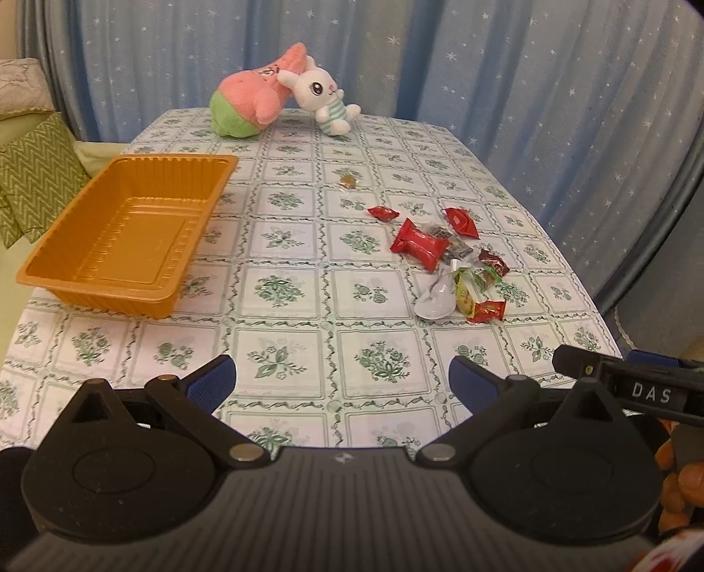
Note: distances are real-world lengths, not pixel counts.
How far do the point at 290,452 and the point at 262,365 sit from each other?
9.67 inches

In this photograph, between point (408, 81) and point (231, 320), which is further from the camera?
point (408, 81)

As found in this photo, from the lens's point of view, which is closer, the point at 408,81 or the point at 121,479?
the point at 121,479

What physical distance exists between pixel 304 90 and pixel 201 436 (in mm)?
662

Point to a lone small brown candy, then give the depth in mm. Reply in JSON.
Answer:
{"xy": [348, 180], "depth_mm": 521}

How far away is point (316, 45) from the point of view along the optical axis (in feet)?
2.545

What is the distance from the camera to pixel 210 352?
29.3 cm

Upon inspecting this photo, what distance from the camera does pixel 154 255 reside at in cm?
36.3

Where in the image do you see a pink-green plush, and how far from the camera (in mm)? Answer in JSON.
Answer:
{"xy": [251, 105], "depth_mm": 543}

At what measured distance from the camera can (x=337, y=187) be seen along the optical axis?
0.521 meters

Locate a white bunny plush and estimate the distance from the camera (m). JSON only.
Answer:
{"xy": [322, 100], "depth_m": 0.605}

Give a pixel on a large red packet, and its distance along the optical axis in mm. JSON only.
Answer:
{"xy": [418, 243], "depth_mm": 409}

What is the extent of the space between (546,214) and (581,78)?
52.2 cm

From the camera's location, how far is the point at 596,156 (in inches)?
33.93

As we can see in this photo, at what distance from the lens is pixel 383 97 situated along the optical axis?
80.1 centimetres

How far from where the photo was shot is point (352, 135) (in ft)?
2.281

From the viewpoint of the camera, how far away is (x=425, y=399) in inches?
11.40

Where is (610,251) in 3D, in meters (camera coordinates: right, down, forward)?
(1.096, -0.109, 1.007)

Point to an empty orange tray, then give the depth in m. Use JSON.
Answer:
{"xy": [127, 236], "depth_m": 0.378}

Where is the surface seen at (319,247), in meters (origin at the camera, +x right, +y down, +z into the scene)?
(-0.030, -0.040, 0.418)

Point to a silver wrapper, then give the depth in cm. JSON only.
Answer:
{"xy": [436, 299], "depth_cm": 36.0}

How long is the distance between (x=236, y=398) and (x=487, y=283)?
1.074 feet

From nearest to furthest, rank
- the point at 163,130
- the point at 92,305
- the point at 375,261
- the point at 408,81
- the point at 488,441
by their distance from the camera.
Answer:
the point at 488,441 < the point at 92,305 < the point at 375,261 < the point at 163,130 < the point at 408,81
